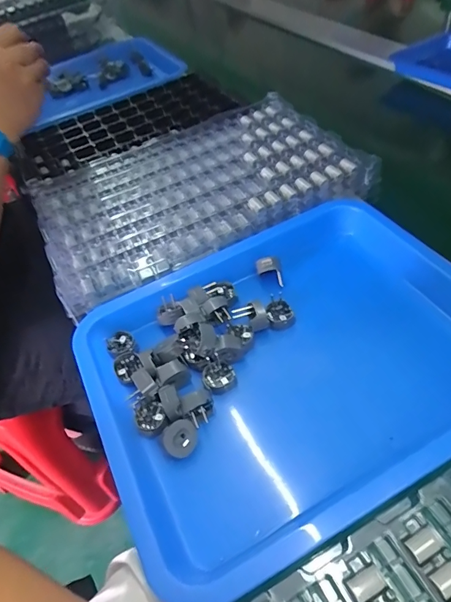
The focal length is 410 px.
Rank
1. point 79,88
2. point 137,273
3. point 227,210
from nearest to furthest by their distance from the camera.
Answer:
point 137,273 → point 227,210 → point 79,88

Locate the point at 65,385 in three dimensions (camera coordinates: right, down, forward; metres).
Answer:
(-0.239, 0.127, 0.618)

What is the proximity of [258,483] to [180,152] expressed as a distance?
423mm

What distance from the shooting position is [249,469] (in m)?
0.310

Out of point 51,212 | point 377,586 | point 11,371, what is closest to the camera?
point 377,586

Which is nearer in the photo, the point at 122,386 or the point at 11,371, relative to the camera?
the point at 122,386

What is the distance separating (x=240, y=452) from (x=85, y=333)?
177 mm

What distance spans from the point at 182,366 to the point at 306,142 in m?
0.329

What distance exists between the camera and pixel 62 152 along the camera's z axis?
0.625 m

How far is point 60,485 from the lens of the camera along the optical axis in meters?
0.916

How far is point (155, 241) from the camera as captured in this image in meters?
0.442

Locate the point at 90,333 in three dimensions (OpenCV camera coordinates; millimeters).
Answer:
(-125, 30, 382)

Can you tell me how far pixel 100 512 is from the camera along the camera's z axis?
39.43 inches

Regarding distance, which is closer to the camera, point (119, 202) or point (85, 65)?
point (119, 202)

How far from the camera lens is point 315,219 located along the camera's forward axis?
0.433 metres

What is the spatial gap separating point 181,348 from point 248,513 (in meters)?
0.142

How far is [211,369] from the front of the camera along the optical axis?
36.0 centimetres

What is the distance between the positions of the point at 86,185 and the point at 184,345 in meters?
0.294

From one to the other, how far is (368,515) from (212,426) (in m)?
0.129

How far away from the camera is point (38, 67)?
54.6cm

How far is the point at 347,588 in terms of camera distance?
0.239 m

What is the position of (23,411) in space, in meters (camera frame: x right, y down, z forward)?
(-0.316, 0.172, 0.646)

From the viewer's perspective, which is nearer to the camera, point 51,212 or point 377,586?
point 377,586
